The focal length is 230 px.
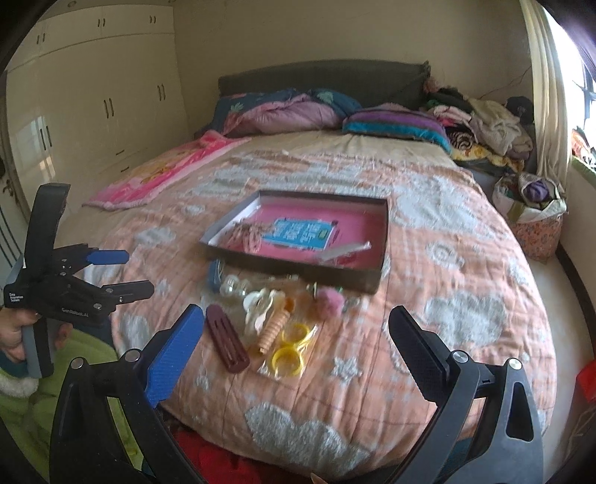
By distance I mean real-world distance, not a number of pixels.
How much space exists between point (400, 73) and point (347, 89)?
21.11 inches

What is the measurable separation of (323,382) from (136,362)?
20.8cm

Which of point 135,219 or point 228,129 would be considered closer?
point 135,219

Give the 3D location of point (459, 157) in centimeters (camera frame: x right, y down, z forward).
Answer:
(112.5, -59.4, 119.2)

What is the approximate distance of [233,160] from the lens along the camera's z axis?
0.90 metres

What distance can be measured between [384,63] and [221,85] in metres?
1.74

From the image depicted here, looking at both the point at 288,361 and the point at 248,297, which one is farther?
the point at 248,297

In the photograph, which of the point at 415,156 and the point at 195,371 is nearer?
the point at 195,371

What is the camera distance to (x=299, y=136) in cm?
125.6

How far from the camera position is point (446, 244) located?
0.36 m

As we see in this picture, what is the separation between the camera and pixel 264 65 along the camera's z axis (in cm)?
189.0

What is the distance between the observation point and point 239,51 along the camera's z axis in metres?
1.83

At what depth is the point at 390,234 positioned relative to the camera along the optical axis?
40.3 cm

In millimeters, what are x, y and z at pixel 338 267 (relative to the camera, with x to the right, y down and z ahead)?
(54, 30, 290)

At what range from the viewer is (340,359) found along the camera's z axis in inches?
9.16

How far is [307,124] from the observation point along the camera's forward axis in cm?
132.7

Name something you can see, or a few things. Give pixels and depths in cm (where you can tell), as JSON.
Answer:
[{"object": "pink pompom", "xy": [330, 302], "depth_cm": 26.9}, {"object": "shallow dark tray", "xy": [298, 271], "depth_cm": 31.8}, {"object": "fabric basket", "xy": [536, 223]}, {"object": "orange spiral clip", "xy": [274, 328], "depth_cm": 26.3}, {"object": "dark red hair clip", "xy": [227, 343], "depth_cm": 26.0}]

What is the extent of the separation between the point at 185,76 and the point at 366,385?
3390 millimetres
